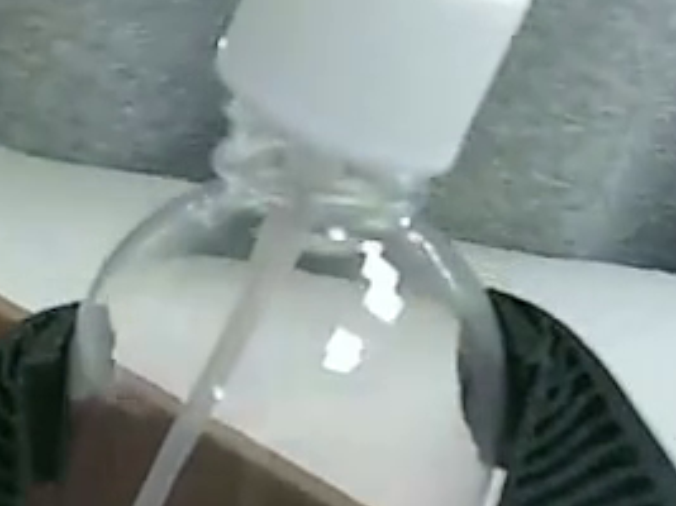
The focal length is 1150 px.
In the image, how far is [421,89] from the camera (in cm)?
10.3

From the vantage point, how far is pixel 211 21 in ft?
1.11

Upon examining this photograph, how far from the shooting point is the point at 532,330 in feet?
0.42

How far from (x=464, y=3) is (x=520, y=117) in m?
0.23

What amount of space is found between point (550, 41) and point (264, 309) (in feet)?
0.74

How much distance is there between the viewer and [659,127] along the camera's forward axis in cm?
33.7

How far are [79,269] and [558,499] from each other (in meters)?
0.23

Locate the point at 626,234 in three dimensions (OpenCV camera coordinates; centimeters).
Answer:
(8.6, -0.6, 35.2)

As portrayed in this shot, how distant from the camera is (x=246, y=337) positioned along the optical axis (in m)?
0.11

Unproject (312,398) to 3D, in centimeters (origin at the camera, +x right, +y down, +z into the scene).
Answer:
(-0.3, 1.4, 11.3)

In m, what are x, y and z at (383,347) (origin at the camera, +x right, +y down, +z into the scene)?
(0.004, 0.009, 0.115)

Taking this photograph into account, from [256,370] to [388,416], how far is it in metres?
0.01

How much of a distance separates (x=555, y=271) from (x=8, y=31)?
0.18m

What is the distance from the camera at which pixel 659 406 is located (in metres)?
0.28

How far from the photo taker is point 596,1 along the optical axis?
0.31m

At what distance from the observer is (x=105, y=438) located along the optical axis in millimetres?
120

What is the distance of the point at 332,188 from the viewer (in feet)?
0.36

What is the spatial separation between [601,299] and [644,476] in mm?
224
